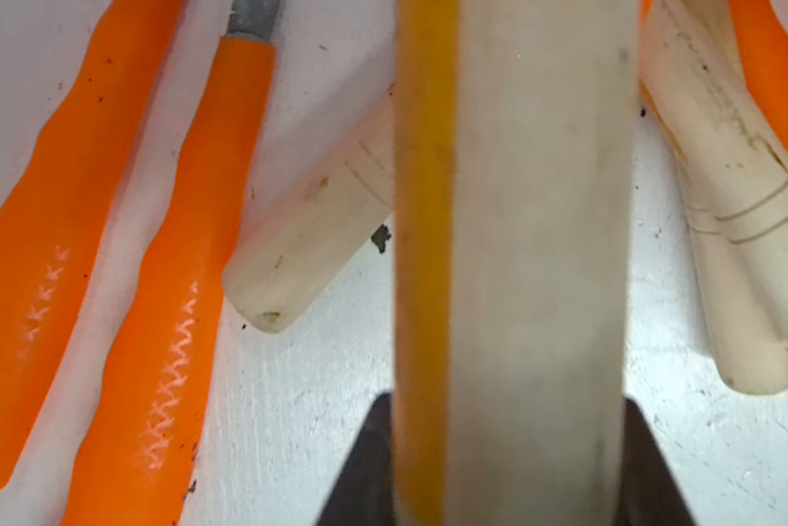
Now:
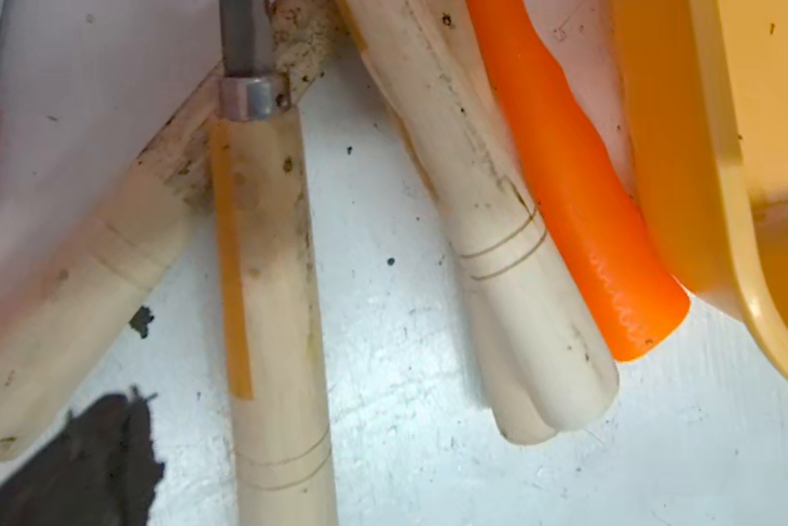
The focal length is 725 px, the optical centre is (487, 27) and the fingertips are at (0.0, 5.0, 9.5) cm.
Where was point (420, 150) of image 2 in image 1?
[660, 106]
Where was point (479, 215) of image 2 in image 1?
[732, 175]
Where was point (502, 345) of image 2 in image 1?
[760, 308]
